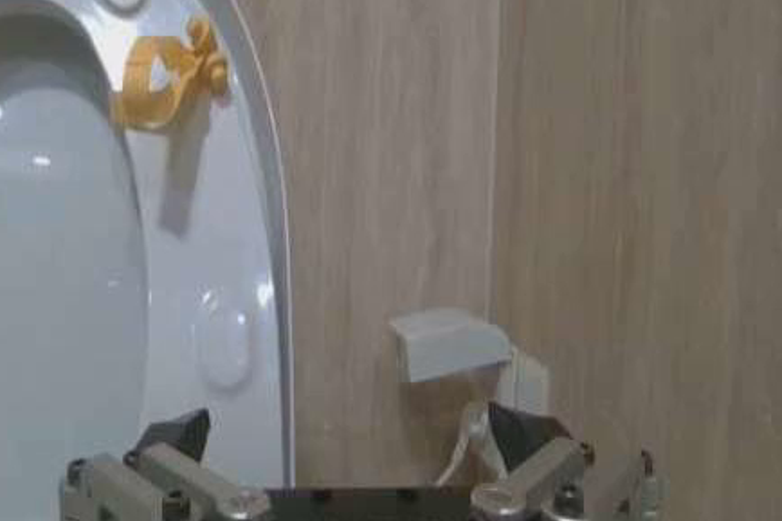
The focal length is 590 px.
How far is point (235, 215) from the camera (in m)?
0.373
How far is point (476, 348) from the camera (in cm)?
58.4
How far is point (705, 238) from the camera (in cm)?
45.1
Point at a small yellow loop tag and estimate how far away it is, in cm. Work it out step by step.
Position in the image: (199, 67)
Endpoints: (113, 99), (218, 52)
Apparent span = √((218 - 113)² + (99 - 52)²) = 115 px
Actual span ≈ 6.9 cm
Depth = focal length · actual span / apparent span = 590 · 6.9 / 115 = 35.4 cm
